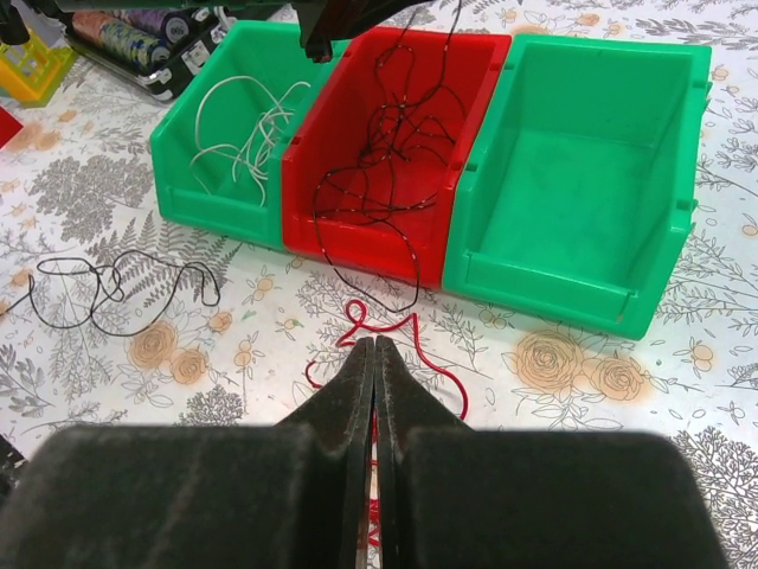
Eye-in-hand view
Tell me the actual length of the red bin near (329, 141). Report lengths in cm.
Around 18.2 centimetres
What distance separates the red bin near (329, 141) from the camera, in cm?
Around 34.1 centimetres
